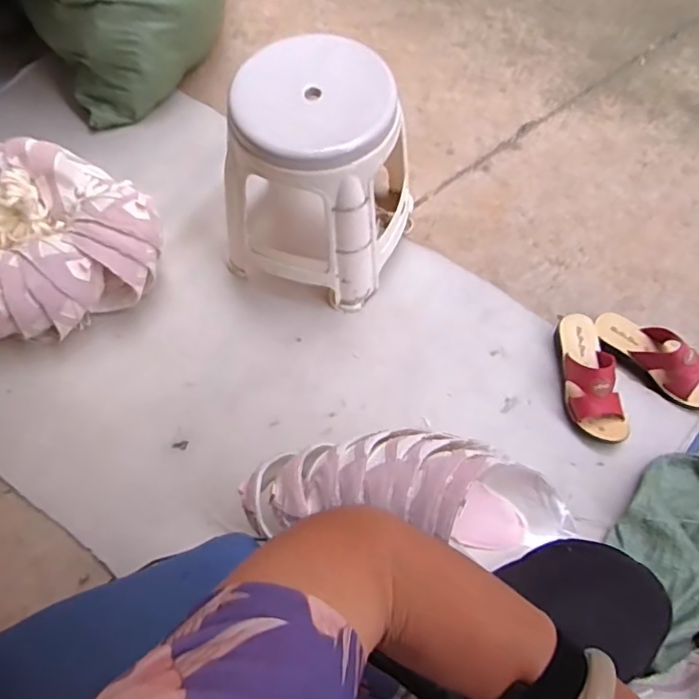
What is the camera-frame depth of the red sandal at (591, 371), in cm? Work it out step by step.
Edge pixels: (576, 313), (601, 442)
Physical size across the view ≈ 22.9 cm
Apparent size = √((601 - 576)² + (442 - 313)²) = 131 px
Focal length ≈ 570 px
Depth = focal length × physical size / apparent size = 570 × 22.9 / 131 = 99.6 cm
